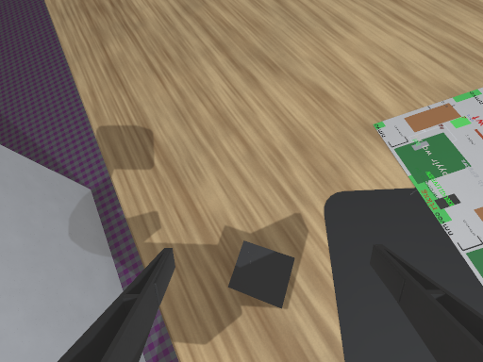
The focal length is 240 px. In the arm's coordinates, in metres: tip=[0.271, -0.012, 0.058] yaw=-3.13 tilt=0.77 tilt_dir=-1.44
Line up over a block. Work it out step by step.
Block: at (262, 273)
Going straight down, the gripper lands at: (272, 260)
Error right in the image ≈ -0.005 m
Error up in the image ≈ -0.007 m
Image right, in the arm's axes = (cos(yaw), sin(yaw)) = (cos(-3.13), sin(-3.13)) = (-1.000, -0.012)
Image up, in the arm's axes = (-sin(yaw), cos(yaw)) = (0.012, -1.000)
Move = error right × image right + error up × image up = -0.005 × (-1.000, -0.012) + (-0.007) × (0.012, -1.000) = (0.005, 0.007) m
Target = tip + move = (0.271, -0.012) + (0.005, 0.007) = (0.276, -0.005) m
Length of the move = √(0.005² + 0.007²) = 0.009 m
Lined up before moving (within 0.02 m)? 0.009 < 0.02, so yes
